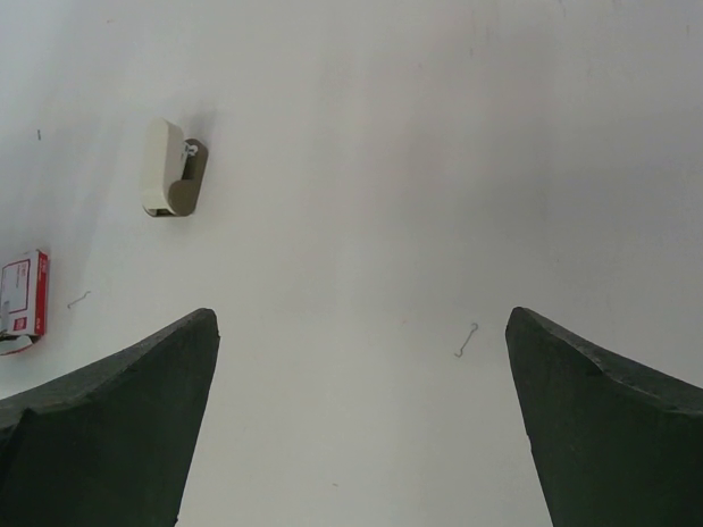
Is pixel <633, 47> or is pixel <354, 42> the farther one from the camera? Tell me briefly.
Of pixel <633, 47> and pixel <354, 42>, the one farther from the camera is pixel <354, 42>.
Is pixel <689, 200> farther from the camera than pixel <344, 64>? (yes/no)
No
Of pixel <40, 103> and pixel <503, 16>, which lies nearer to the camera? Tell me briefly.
The nearer to the camera, of pixel <40, 103> and pixel <503, 16>, is pixel <503, 16>.
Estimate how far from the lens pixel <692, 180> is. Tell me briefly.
Relative to the camera, pixel <692, 180> sits at a depth of 24.3 centimetres.
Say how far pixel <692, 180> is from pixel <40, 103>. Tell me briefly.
A straight line from pixel <692, 180> to pixel <40, 103> would be 53.6 centimetres long.
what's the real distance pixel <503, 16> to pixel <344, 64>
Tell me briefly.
Between pixel <503, 16> and pixel <344, 64>, the distance is 11.2 centimetres.
